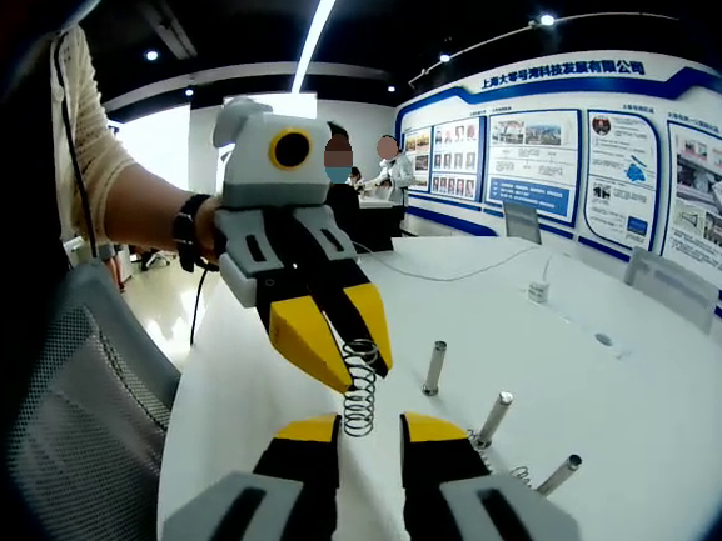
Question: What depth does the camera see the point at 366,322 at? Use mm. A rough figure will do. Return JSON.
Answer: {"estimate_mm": 122}

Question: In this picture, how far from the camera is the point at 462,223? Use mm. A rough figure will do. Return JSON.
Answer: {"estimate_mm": 3133}

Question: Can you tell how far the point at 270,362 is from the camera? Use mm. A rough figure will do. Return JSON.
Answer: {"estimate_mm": 269}

